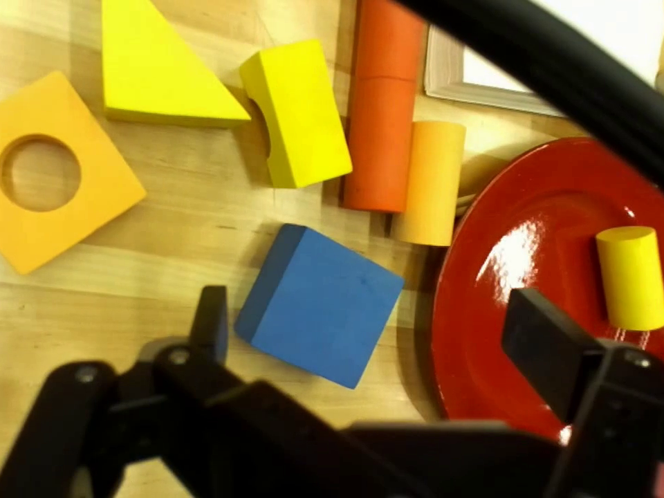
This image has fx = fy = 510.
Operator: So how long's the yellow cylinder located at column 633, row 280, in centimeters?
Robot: About 8.4 centimeters, I think.
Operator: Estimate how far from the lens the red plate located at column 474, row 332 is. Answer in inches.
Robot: The red plate located at column 474, row 332 sits about 15.2 inches away.
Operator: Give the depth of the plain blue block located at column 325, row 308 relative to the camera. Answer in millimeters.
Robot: Its depth is about 298 millimeters.
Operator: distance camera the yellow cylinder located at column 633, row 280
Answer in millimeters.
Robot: Depth: 402 millimeters.
